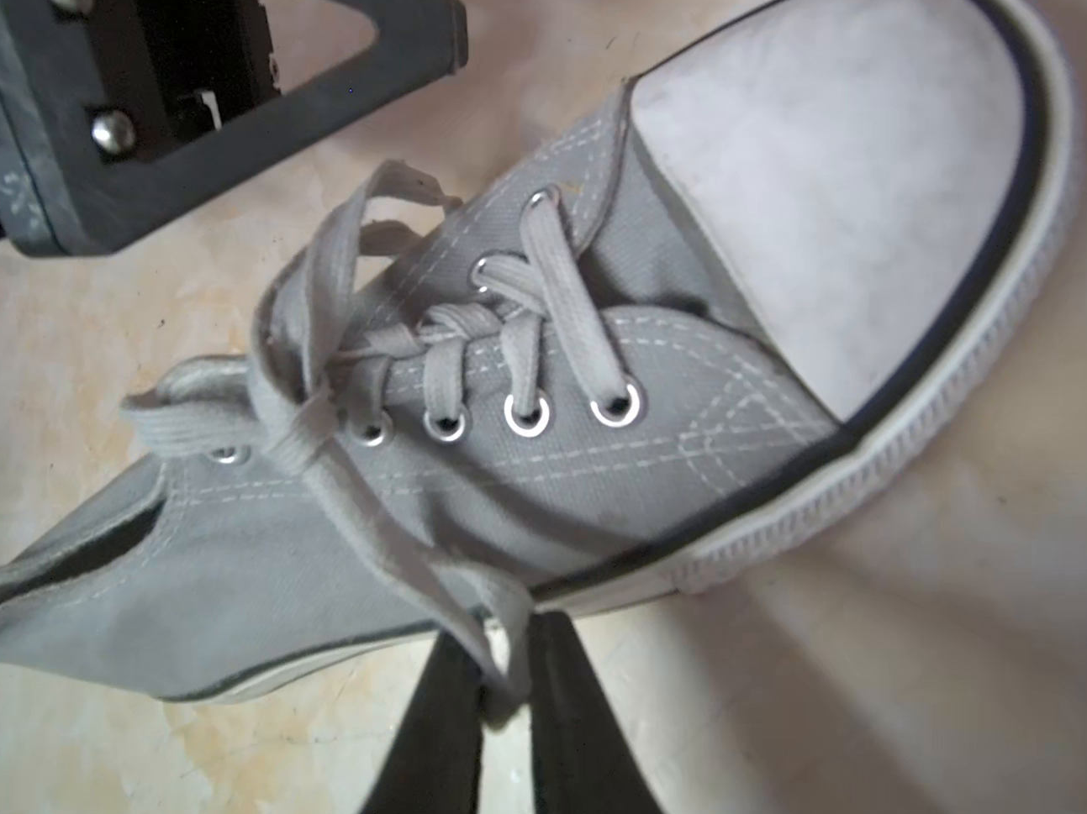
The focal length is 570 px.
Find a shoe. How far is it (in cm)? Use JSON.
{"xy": [670, 348], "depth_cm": 9.4}
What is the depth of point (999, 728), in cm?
9.1
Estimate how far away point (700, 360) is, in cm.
9.2
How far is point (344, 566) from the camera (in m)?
0.112
